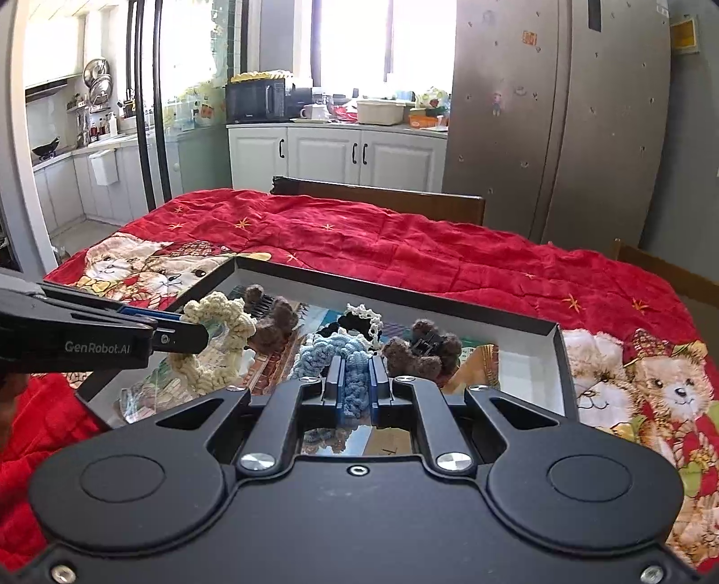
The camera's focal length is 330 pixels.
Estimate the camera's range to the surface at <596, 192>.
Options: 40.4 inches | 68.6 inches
40.4 inches
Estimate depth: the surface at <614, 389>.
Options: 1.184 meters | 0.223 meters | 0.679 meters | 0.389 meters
0.223 meters
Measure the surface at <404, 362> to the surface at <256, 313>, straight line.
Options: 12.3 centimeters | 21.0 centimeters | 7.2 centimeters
12.3 centimeters
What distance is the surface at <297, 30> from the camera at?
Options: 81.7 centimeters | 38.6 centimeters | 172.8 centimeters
172.8 centimeters
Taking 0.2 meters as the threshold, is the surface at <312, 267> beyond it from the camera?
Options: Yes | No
Yes
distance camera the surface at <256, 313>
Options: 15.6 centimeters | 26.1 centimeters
26.1 centimeters
